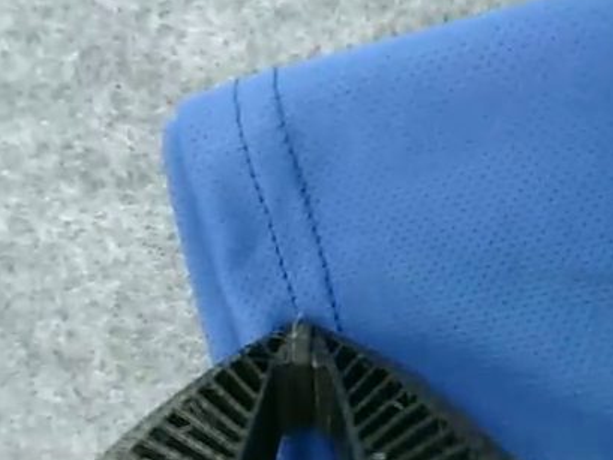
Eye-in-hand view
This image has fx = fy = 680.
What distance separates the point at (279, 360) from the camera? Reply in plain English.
It's 0.112 meters away.
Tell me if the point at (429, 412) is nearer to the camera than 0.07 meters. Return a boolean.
False
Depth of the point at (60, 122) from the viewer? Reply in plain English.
I'd say 0.136 meters.
